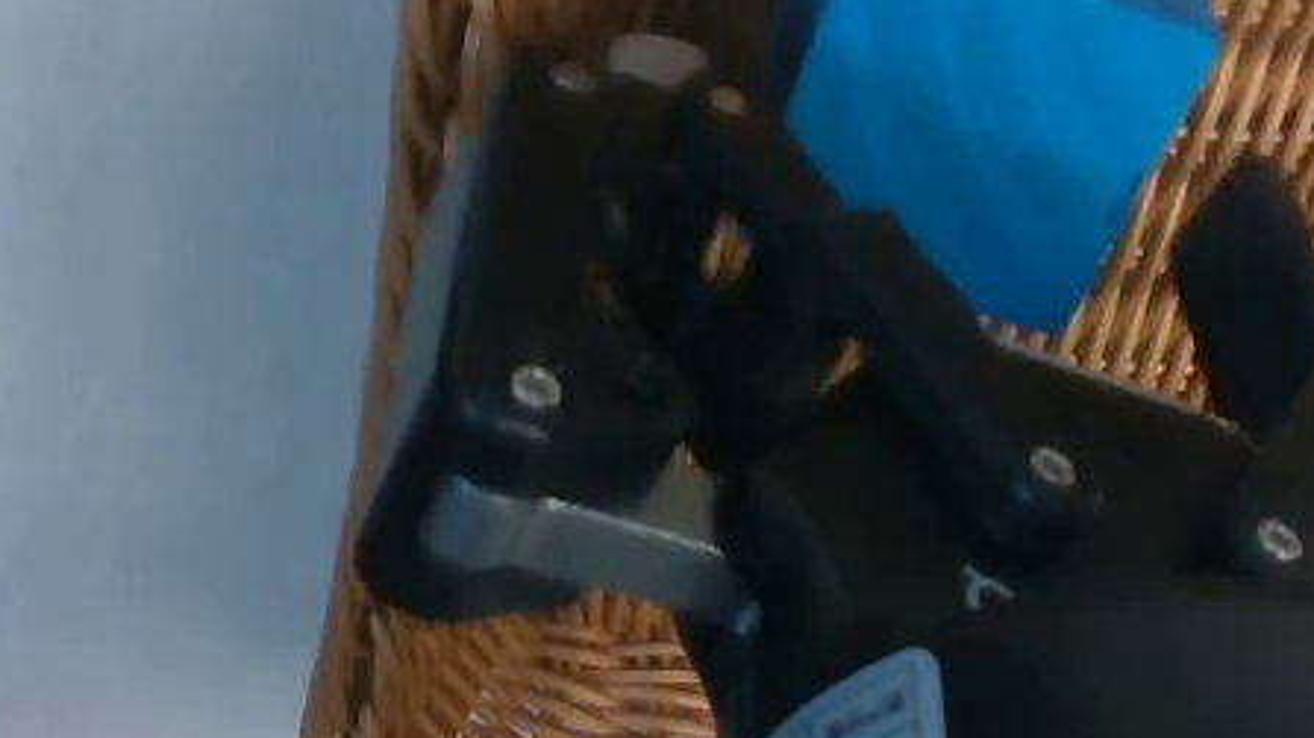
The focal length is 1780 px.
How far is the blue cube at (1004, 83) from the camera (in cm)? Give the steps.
Actual span ≈ 5.6 cm
Opposite edges: (776, 7), (1172, 139)
Span in pixels = √((1172 - 776)² + (139 - 7)²) = 417 px
Depth = focal length × actual span / span in pixels = 1780 × 5.6 / 417 = 23.9 cm
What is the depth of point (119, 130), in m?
0.312
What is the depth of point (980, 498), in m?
0.143
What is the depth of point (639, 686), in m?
0.361
